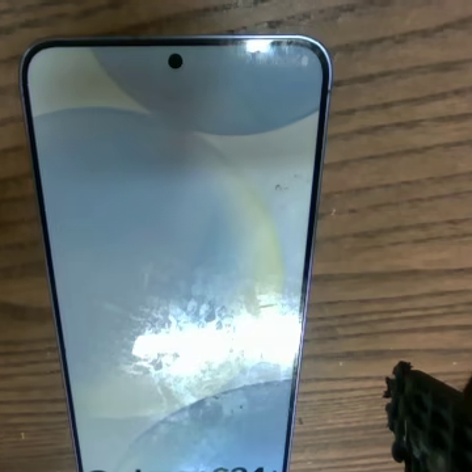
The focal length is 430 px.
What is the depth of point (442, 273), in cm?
13.5
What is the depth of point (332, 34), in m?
0.108
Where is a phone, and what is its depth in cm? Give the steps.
Pixel: (180, 236)
Endpoints: (46, 253), (314, 253)
Size in pixels = 314 − 46 = 268 px
Real size ≈ 7.7 cm
Distance from the camera = focal length × real size ÷ size in pixels = 430 × 7.7 ÷ 268 = 12.4 cm
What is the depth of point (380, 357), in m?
0.146
